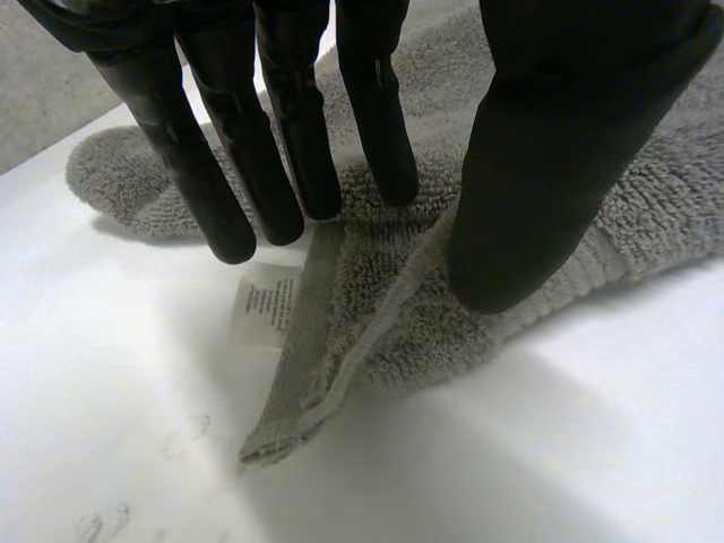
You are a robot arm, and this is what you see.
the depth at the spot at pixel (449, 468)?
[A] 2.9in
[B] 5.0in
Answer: [B]
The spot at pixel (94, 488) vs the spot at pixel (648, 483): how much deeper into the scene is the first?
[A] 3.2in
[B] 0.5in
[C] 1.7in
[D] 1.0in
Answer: [D]
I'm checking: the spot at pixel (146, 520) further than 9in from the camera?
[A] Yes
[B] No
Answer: [B]
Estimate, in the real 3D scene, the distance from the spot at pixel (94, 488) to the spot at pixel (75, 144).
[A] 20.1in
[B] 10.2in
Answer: [A]
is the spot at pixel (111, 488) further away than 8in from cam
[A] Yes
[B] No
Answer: [B]
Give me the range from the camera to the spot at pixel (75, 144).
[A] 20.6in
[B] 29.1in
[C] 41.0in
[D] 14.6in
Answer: [A]
